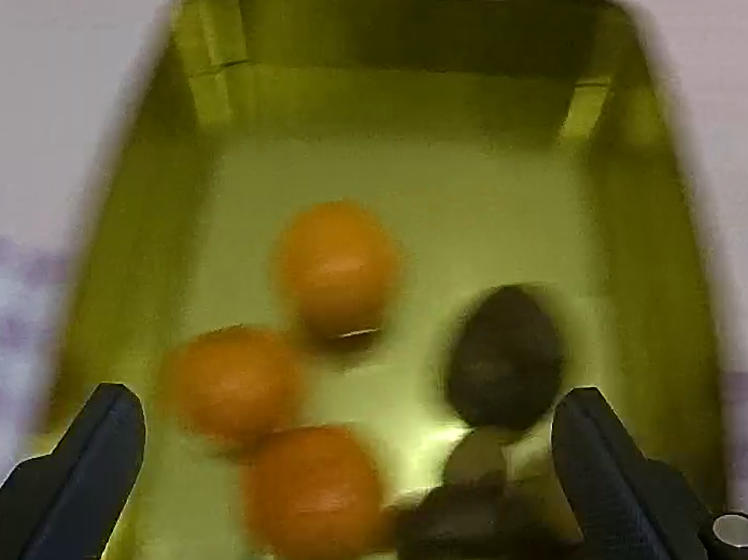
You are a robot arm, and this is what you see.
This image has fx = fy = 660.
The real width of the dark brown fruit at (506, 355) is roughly 32 mm.
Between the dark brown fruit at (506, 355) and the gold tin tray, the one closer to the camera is the dark brown fruit.
